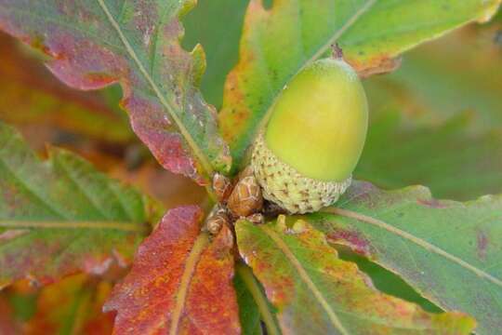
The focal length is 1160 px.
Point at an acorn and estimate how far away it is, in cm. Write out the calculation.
Pixel: (312, 138)
Edges: (284, 208), (342, 60)
Apparent size = sqrt((342 - 284)^2 + (208 - 60)^2) = 159 px
Actual size ≈ 2.4 cm
Depth = focal length * actual size / apparent size = 1160 * 2.4 / 159 = 17.5 cm
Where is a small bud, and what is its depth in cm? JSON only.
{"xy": [245, 197], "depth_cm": 18.1}
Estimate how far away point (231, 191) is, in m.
0.186
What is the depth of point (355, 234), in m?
0.179
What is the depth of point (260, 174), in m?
0.180
